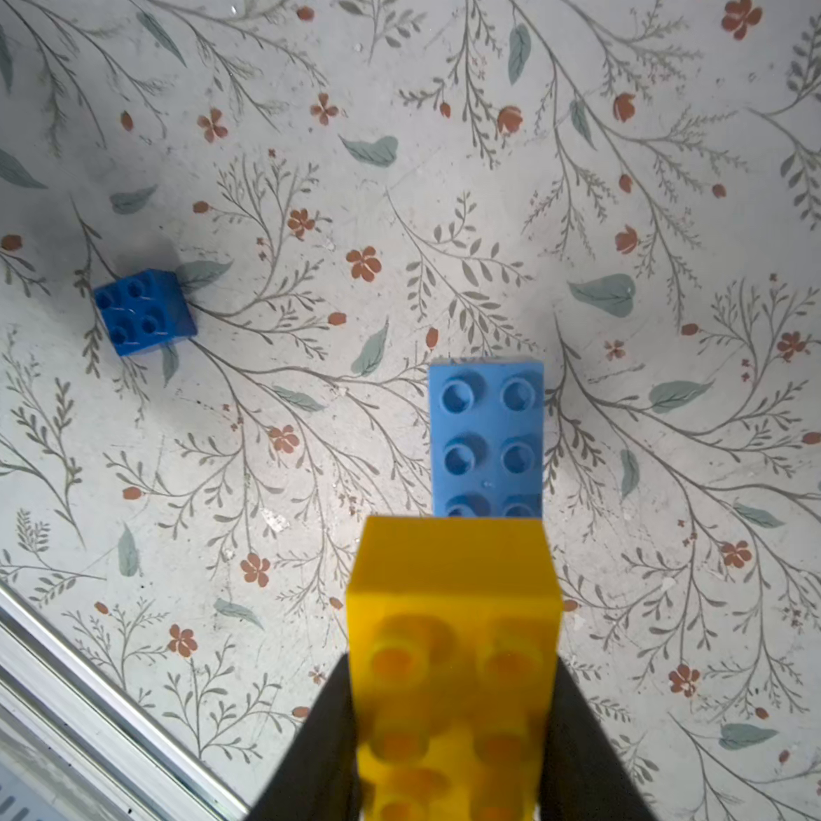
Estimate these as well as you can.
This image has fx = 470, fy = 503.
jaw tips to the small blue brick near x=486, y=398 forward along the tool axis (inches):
2.1
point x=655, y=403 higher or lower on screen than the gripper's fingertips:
higher
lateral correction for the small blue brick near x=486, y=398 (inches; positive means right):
0.3
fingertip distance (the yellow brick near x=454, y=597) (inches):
1.3
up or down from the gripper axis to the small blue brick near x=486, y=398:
up
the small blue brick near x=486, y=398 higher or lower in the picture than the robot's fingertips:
higher
